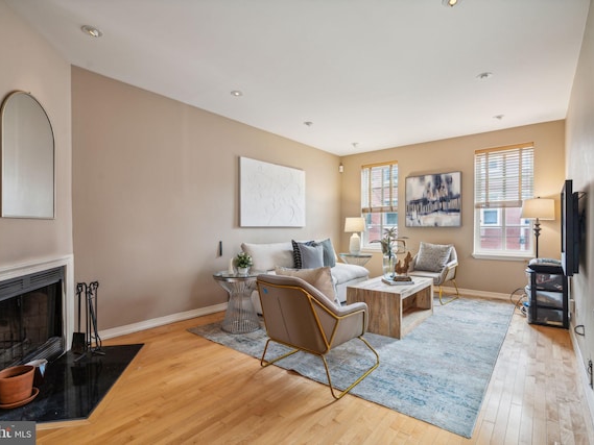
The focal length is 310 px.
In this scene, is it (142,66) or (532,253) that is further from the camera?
(532,253)

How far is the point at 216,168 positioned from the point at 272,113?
110 cm

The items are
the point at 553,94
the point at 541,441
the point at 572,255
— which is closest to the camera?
the point at 541,441

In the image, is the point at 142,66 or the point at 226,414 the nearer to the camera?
the point at 226,414

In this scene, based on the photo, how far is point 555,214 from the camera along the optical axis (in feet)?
14.7

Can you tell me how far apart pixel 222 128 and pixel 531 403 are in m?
4.33

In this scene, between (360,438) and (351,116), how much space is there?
150 inches

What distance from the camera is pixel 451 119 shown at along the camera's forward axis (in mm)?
4452

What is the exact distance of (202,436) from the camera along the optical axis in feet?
5.70

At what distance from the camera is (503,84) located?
3.36 meters

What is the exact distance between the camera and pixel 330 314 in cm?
218

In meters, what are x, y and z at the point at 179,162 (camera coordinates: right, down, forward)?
(-1.47, -0.76, 3.83)

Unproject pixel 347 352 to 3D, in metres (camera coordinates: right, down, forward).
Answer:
(0.46, 1.20, 2.80)

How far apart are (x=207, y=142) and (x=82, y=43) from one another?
172 cm

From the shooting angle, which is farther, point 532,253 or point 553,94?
point 532,253

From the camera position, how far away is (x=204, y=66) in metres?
2.98

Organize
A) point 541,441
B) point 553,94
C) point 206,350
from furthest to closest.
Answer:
1. point 553,94
2. point 206,350
3. point 541,441

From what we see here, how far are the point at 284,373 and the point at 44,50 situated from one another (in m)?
3.32

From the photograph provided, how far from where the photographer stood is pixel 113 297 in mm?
3233

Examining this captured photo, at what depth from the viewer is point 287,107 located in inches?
159

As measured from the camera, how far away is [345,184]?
677 centimetres

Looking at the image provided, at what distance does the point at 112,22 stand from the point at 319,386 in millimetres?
3175

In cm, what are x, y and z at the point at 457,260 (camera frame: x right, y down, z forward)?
(279, 65, 529)
